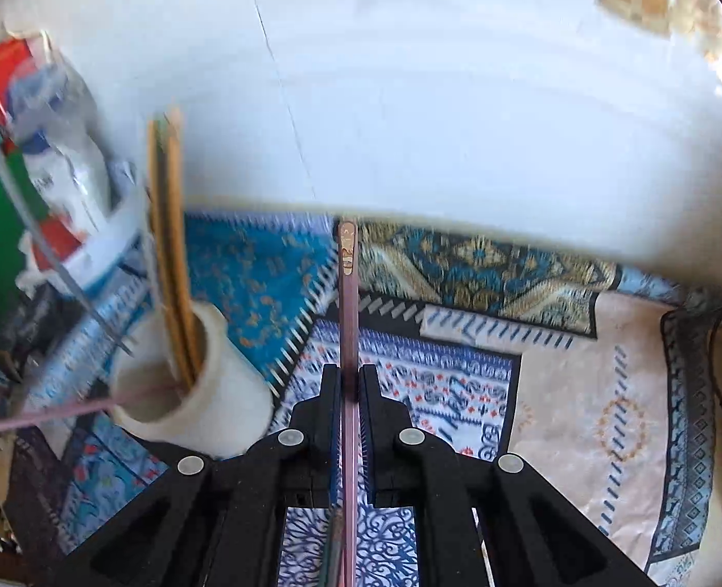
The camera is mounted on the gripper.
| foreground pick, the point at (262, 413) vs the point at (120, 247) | the point at (262, 413) |
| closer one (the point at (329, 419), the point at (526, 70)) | the point at (329, 419) |
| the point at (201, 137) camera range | 306 millimeters |
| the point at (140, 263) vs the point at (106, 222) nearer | the point at (106, 222) |
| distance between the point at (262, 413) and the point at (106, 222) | 300 millimeters |
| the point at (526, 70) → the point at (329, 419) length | 239 millimeters |
